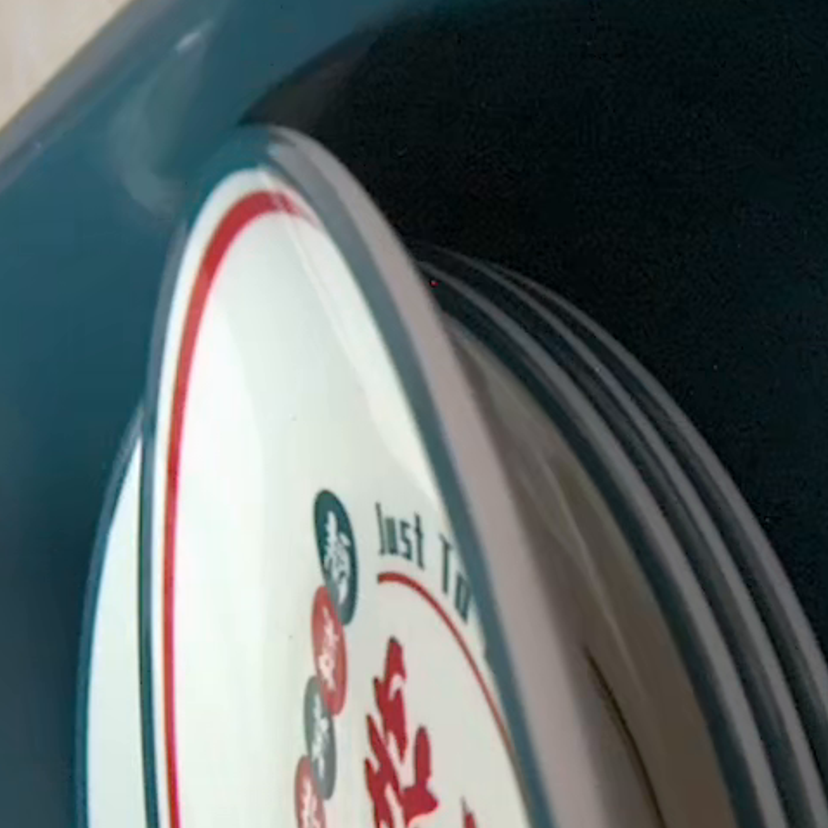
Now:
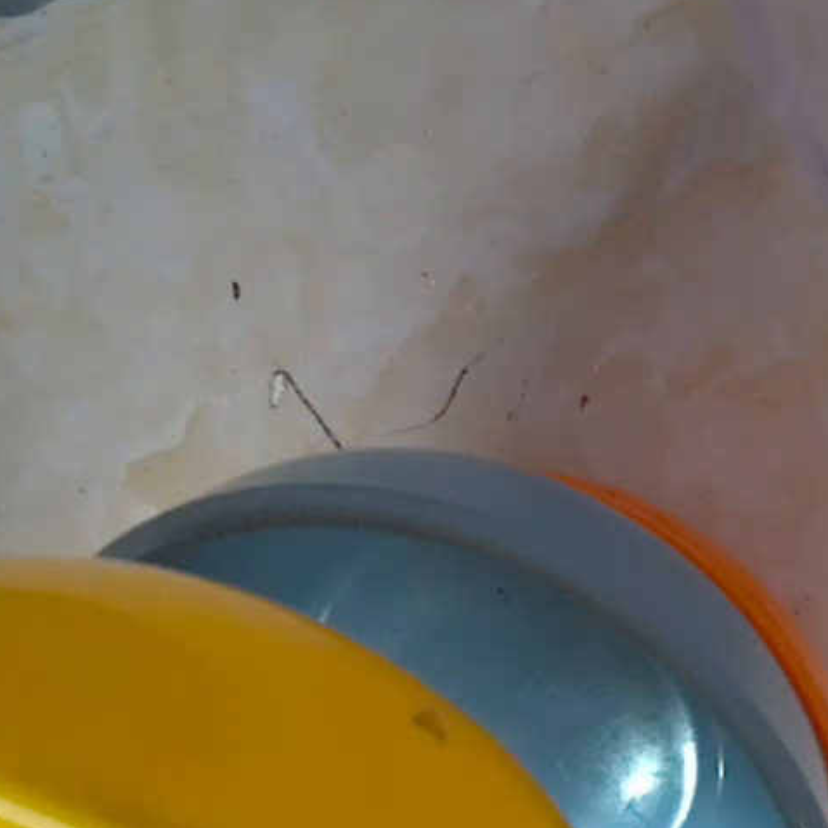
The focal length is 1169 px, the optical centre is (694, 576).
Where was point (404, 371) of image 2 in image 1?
out of view
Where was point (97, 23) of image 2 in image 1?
out of view
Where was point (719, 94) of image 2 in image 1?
out of view
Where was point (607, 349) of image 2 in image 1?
out of view
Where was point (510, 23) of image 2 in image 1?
out of view
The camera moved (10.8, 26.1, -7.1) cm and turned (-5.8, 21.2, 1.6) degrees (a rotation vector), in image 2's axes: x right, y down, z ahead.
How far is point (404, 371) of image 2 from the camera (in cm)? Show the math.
Same point in image 1: out of view, so can't triangulate
Depth ~ 23.4 cm
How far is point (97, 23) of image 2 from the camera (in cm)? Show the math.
Same point in image 1: out of view, so can't triangulate
Depth ~ 24.8 cm
